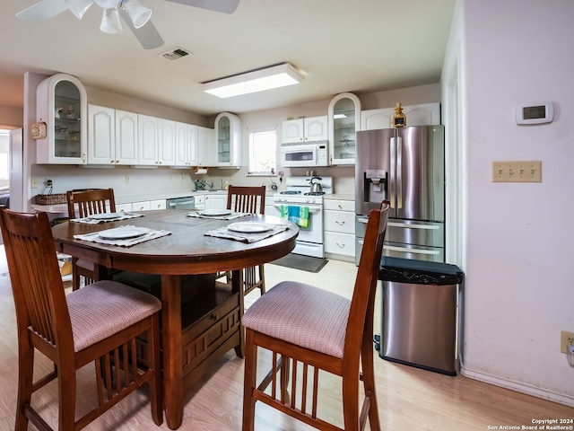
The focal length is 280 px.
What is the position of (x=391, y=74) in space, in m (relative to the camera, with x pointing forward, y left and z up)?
(3.35, -1.23, 1.66)

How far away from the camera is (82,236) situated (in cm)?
138

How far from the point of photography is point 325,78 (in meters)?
3.43

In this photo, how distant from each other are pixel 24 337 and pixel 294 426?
1239mm

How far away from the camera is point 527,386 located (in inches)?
58.9

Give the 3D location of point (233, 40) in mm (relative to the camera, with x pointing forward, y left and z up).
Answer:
(2473, 465, 1520)

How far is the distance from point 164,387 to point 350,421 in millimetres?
874

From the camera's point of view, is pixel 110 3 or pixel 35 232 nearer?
pixel 35 232

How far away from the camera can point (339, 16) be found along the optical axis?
2146 mm

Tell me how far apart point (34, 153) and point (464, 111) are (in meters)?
4.25

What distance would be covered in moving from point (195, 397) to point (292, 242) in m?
0.96

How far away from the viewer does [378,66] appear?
3109mm

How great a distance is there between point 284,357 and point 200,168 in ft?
14.9

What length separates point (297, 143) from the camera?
4.35 metres

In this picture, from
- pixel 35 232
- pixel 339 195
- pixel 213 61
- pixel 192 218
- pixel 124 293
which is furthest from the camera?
pixel 339 195

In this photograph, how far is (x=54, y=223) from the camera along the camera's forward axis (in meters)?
2.88

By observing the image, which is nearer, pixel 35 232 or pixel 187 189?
pixel 35 232

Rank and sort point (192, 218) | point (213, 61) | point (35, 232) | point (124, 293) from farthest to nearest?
point (213, 61)
point (192, 218)
point (124, 293)
point (35, 232)

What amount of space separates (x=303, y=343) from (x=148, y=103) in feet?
15.2

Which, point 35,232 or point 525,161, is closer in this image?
point 35,232

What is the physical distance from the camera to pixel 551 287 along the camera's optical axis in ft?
4.74

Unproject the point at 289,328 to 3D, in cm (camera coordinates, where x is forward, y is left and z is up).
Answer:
(106, -1, -42)

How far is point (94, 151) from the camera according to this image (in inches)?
138
